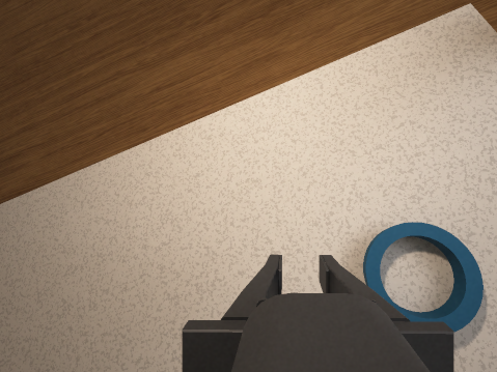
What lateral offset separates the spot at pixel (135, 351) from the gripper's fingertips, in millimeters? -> Left by 197 millimeters.
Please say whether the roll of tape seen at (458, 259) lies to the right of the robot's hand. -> Yes.
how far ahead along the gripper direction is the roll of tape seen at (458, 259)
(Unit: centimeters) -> 7.2 centimeters.
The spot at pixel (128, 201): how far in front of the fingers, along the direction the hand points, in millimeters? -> 196 millimeters.
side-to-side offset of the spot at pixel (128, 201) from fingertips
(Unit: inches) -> Left by 9.9 inches.
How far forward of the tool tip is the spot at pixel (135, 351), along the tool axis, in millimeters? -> 131 millimeters.
